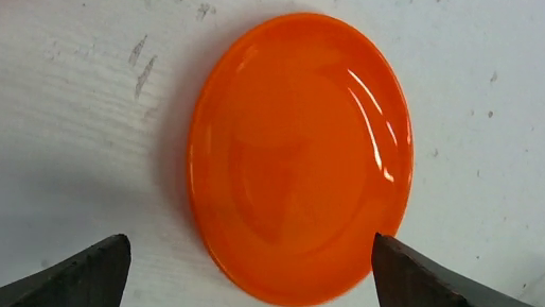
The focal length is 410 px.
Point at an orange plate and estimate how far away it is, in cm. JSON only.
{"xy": [300, 157], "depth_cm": 22.9}
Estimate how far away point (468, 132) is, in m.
0.314
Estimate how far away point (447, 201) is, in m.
0.316
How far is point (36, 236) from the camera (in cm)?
17.0
